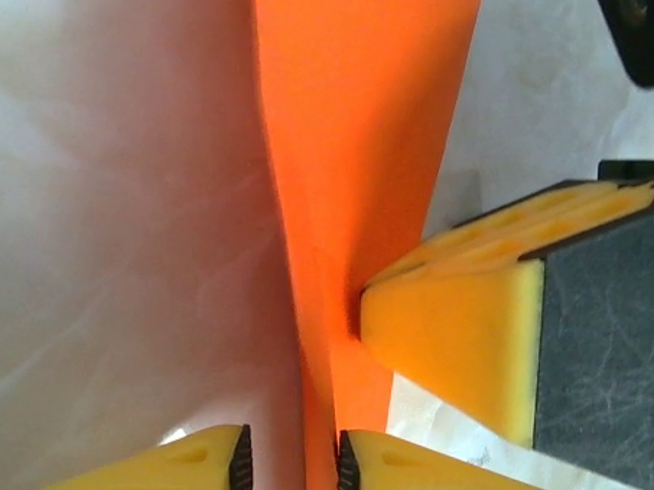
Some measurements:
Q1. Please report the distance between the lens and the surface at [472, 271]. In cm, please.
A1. about 10.7 cm

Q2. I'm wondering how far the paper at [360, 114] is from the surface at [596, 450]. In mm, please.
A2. about 83 mm

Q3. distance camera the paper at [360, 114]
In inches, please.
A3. about 5.2 in

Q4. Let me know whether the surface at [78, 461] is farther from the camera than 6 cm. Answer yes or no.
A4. yes

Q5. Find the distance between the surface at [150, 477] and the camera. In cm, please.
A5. about 7.1 cm

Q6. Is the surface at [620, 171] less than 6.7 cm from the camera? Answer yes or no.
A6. no

